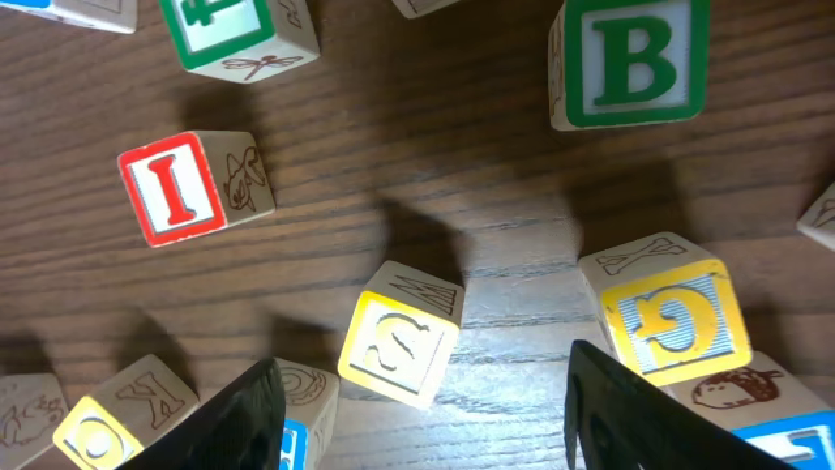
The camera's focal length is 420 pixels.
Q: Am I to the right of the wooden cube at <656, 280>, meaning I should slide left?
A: no
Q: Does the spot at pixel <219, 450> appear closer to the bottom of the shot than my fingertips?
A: yes
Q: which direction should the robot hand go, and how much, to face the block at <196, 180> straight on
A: left: 6.3 centimetres, up: 3.4 centimetres
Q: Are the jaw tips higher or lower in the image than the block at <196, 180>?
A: lower
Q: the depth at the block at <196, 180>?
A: approximately 12.3 centimetres
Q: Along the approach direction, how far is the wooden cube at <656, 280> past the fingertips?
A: approximately 2.0 centimetres
